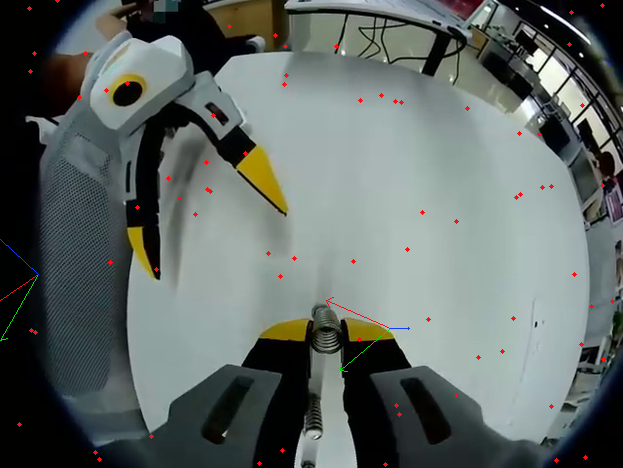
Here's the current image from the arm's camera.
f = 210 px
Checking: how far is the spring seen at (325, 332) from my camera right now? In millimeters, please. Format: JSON {"estimate_mm": 99}
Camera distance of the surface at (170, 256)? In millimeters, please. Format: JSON {"estimate_mm": 171}
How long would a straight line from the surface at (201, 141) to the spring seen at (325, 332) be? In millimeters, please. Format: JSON {"estimate_mm": 253}
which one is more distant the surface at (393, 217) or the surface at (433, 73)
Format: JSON {"estimate": "surface at (433, 73)"}
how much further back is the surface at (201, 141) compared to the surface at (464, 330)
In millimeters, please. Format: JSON {"estimate_mm": 52}
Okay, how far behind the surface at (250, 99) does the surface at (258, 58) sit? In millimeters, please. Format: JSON {"estimate_mm": 44}
